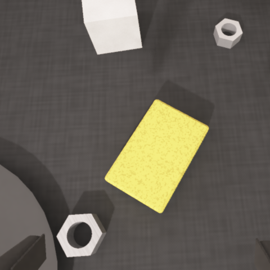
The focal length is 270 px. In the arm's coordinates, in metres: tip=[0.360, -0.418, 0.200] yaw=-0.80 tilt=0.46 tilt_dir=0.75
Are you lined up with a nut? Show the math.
Nut: at (70, 240)
Going straight down, the gripper lands at: (158, 234)
Gap right in the picture ≈ -0.073 m
Gap up in the picture ≈ -0.005 m
Picture right, in the arm's axes = (cos(yaw), sin(yaw)) = (cos(-0.80), sin(-0.80)) = (0.697, -0.717)
Picture up, in the arm's axes = (-sin(yaw), cos(yaw)) = (0.717, 0.697)
Move = gap right × picture right + gap up × picture up = -0.073 × (0.697, -0.717) + (-0.005) × (0.717, 0.697) = (-0.054, 0.049) m
New position = tip + move = (0.360, -0.418) + (-0.054, 0.049) = (0.306, -0.369) m
Length of the move = √((-0.054)² + 0.049²) = 0.073 m
Lined up (within 0.02 m)? 0.073 ≥ 0.02, so no
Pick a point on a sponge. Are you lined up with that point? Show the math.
Sponge: at (157, 155)
Going straight down, the gripper lands at: (158, 234)
Gap right in the picture ≈ -0.002 m
Gap up in the picture ≈ 0.065 m
Picture right, in the arm's axes = (cos(yaw), sin(yaw)) = (cos(-0.80), sin(-0.80)) = (0.697, -0.717)
Picture up, in the arm's axes = (-sin(yaw), cos(yaw)) = (0.717, 0.697)
Move = gap right × picture right + gap up × picture up = -0.002 × (0.697, -0.717) + 0.065 × (0.717, 0.697) = (0.045, 0.047) m
New position = tip + move = (0.360, -0.418) + (0.045, 0.047) = (0.405, -0.371) m
Length of the move = √(0.045² + 0.047²) = 0.065 m
Lined up (within 0.02 m)? 0.065 ≥ 0.02, so no
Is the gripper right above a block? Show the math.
Block: at (112, 25)
Going straight down, the gripper lands at: (158, 234)
Gap right in the picture ≈ -0.049 m
Gap up in the picture ≈ 0.187 m
Picture right, in the arm's axes = (cos(yaw), sin(yaw)) = (cos(-0.80), sin(-0.80)) = (0.697, -0.717)
Picture up, in the arm's axes = (-sin(yaw), cos(yaw)) = (0.717, 0.697)
Move = gap right × picture right + gap up × picture up = -0.049 × (0.697, -0.717) + 0.187 × (0.717, 0.697) = (0.100, 0.165) m
New position = tip + move = (0.360, -0.418) + (0.100, 0.165) = (0.460, -0.253) m
Length of the move = √(0.100² + 0.165²) = 0.193 m
Lined up (within 0.02 m)? 0.193 ≥ 0.02, so no
